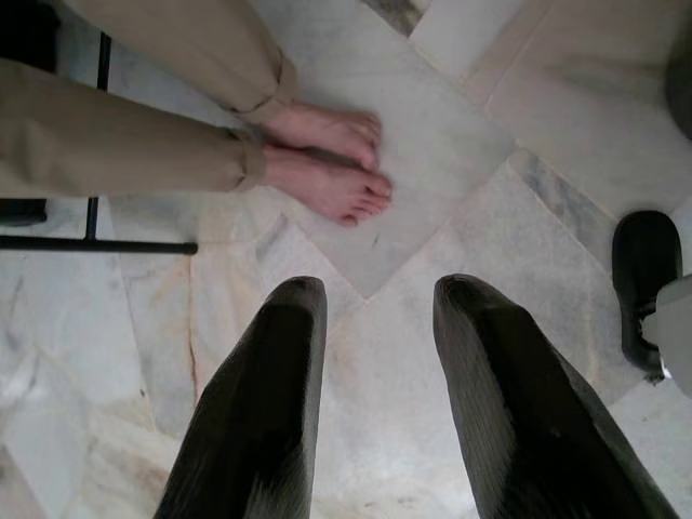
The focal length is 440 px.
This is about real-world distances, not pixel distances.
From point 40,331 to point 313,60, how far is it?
2.787 ft

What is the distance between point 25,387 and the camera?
1016mm

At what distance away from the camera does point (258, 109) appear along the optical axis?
0.56 metres

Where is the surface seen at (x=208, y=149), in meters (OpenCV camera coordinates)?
(-0.172, -0.135, 0.538)

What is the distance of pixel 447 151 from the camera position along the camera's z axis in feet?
2.08

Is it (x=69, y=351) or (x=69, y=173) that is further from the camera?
(x=69, y=351)

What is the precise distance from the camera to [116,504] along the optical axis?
3.068 ft

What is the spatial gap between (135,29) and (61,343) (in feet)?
2.75

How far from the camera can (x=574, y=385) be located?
6.2 cm

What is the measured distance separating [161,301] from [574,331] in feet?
2.37

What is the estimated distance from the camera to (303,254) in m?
0.73

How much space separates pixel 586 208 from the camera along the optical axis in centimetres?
57.8

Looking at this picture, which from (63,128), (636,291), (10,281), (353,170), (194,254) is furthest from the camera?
(10,281)

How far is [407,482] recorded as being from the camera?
684mm

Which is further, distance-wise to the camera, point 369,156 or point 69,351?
point 69,351

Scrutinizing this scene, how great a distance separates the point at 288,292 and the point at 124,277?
3.019ft

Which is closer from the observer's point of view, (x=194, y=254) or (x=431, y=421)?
(x=431, y=421)

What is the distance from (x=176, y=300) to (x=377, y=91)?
532 millimetres

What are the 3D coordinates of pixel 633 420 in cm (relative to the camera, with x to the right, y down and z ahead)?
(37.2, 21.0, 57.0)

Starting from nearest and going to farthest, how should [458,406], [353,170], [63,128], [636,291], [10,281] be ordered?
[458,406]
[63,128]
[636,291]
[353,170]
[10,281]

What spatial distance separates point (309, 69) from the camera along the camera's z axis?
2.299 ft

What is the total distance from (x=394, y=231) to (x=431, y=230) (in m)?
0.06

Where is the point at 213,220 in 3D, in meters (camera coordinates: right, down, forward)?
(-0.246, -0.072, 0.798)
